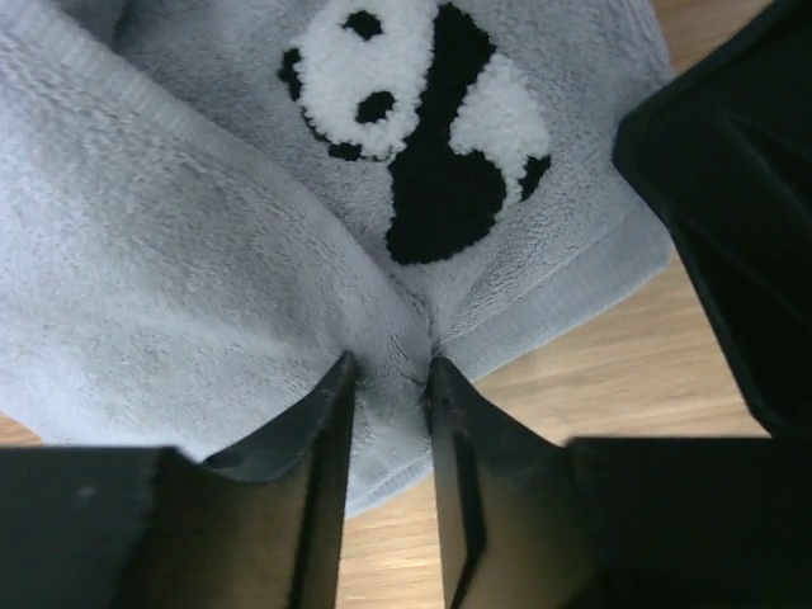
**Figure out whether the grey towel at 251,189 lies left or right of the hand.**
left

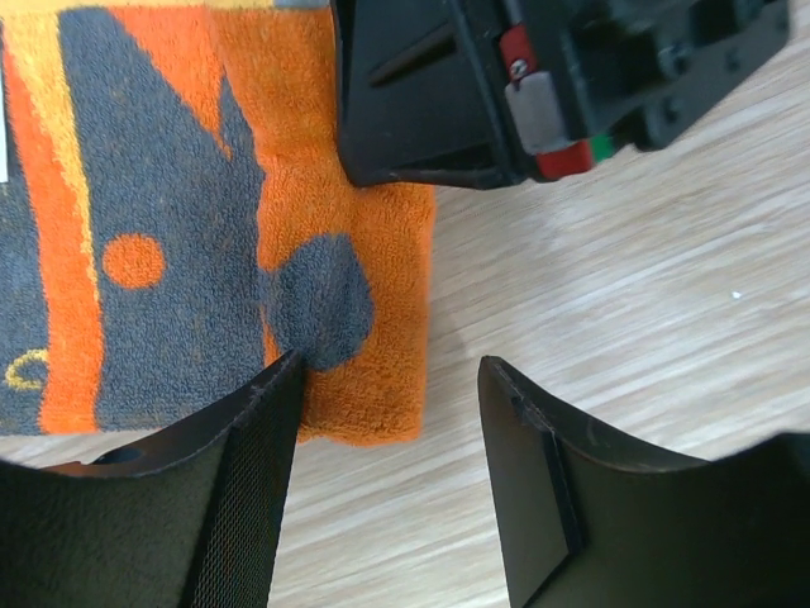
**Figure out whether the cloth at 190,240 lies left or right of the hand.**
left

